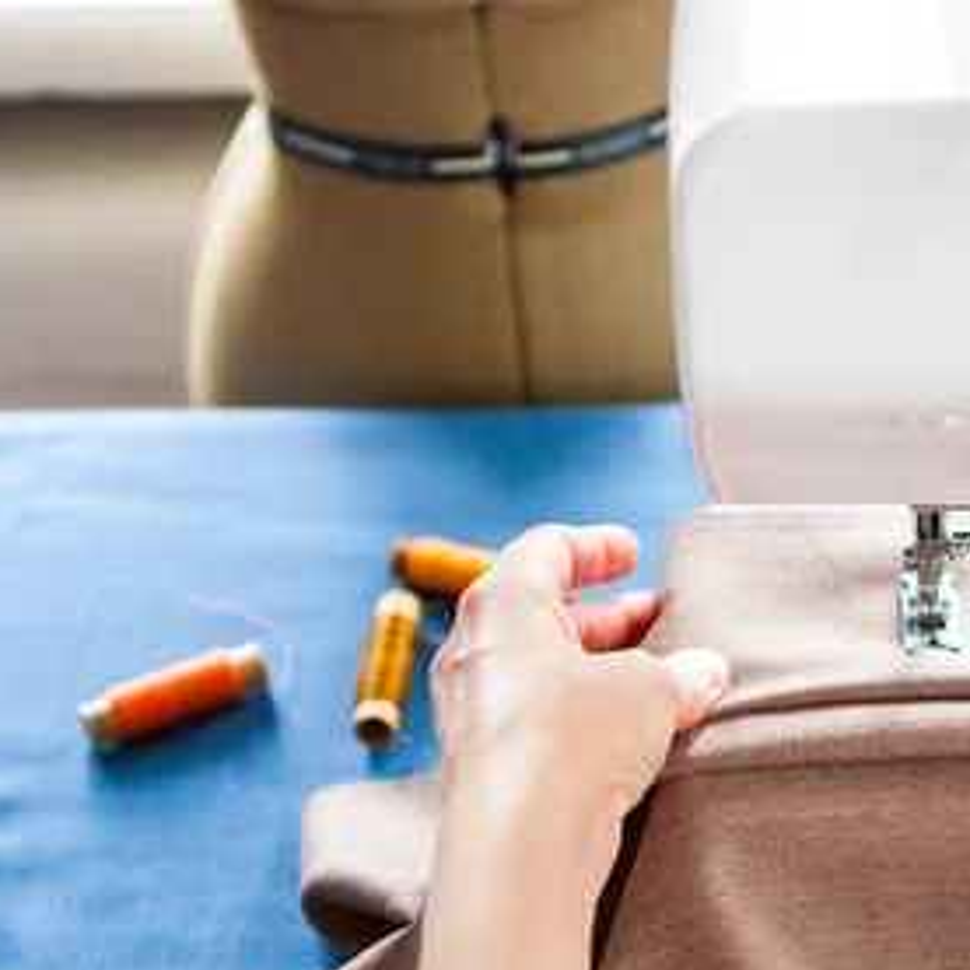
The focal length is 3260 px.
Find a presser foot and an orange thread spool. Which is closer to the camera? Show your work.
Presser foot: at (936, 579), depth: about 80.9 cm
Orange thread spool: at (173, 695), depth: about 92.1 cm
Compare the depths: 80.9 < 92.1
Answer: presser foot
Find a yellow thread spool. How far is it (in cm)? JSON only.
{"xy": [386, 670], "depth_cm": 93.1}
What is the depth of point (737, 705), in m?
0.79
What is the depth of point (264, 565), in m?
0.98
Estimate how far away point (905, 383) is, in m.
0.74
